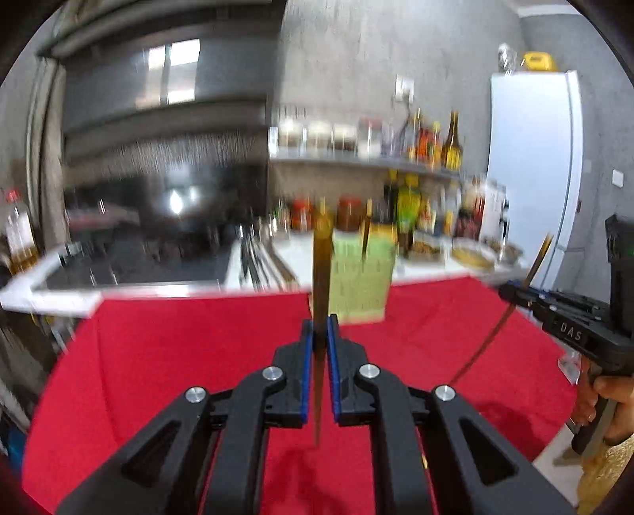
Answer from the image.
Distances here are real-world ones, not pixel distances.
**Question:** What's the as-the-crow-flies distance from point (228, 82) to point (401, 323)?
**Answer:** about 0.843 metres

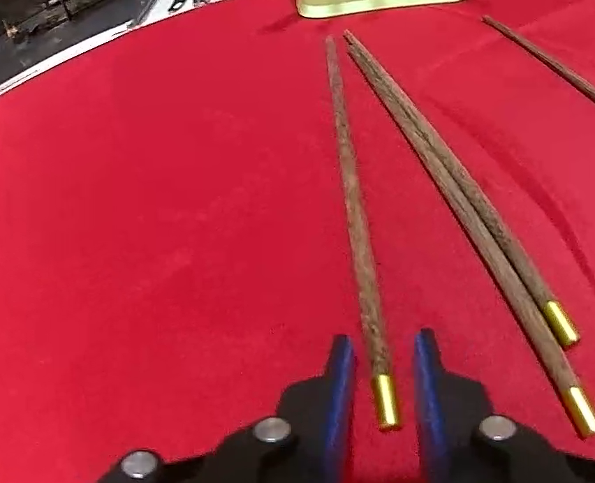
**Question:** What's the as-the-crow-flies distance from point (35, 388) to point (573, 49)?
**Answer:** about 0.356 metres

